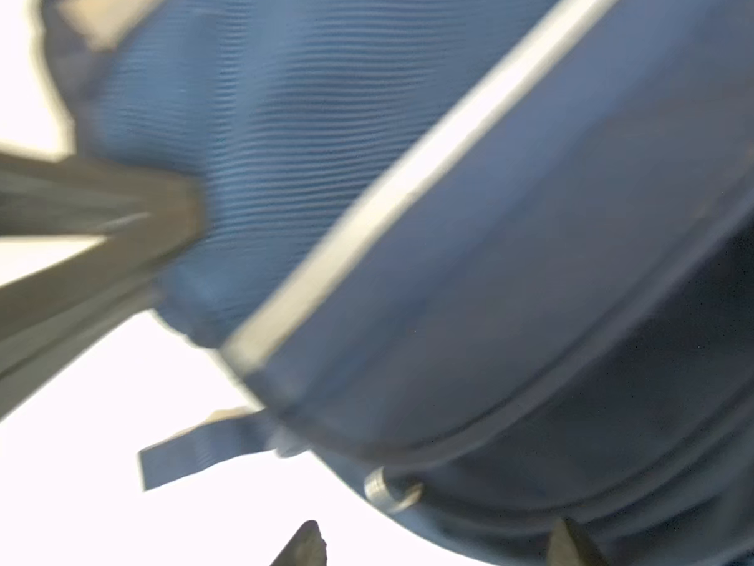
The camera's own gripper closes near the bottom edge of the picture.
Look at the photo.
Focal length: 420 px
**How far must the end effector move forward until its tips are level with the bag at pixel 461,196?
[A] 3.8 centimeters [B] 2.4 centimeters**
A

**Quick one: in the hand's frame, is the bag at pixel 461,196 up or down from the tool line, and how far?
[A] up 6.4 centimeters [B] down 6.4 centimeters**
A

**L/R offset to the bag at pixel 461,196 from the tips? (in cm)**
Right 0.7 centimeters.

